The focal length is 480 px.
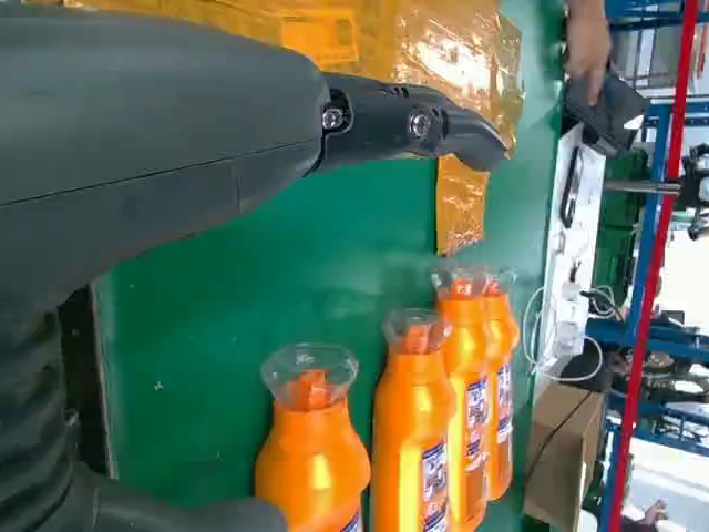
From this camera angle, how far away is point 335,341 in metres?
0.379

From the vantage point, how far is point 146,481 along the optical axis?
26.2 cm

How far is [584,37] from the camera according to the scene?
751 millimetres

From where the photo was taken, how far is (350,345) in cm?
39.7

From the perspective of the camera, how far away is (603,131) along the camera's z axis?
838 mm

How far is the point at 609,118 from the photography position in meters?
0.850

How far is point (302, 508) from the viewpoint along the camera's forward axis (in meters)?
0.298
